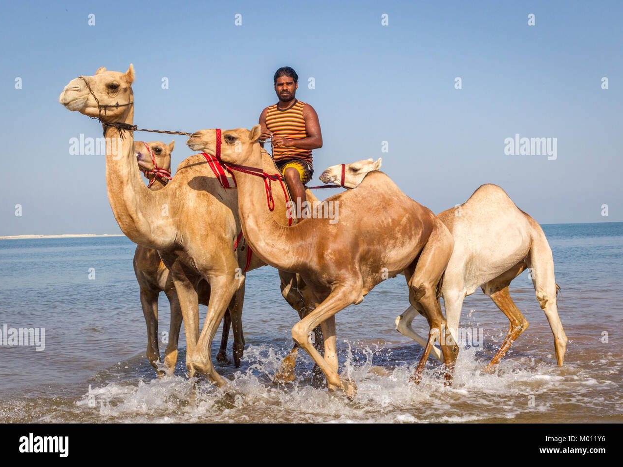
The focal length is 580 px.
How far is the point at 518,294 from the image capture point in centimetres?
1798

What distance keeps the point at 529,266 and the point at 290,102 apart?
397 centimetres

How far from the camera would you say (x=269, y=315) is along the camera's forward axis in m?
14.8

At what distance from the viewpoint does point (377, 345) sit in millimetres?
10577

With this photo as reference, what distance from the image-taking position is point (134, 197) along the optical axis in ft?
17.6

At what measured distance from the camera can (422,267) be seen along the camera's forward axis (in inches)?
254

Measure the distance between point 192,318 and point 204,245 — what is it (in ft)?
2.92

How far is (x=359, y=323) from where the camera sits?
44.0 feet

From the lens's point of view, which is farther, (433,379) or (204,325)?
(433,379)

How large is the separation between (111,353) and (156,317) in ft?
11.2

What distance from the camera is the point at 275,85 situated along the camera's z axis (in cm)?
727

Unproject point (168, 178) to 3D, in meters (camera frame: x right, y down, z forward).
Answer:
(-1.74, -0.67, 7.08)

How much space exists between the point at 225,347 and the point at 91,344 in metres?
3.39

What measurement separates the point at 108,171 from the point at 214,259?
1.37 metres

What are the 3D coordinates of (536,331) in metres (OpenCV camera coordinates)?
(4.43, 1.93, 11.39)

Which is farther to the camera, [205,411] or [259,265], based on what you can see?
[259,265]

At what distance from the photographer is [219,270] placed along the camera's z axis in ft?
19.6

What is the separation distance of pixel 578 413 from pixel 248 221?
12.9 ft

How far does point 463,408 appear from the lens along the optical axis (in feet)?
20.7

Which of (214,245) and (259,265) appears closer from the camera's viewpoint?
(214,245)

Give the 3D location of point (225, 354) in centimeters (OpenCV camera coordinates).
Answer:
(-135, 190, 906)
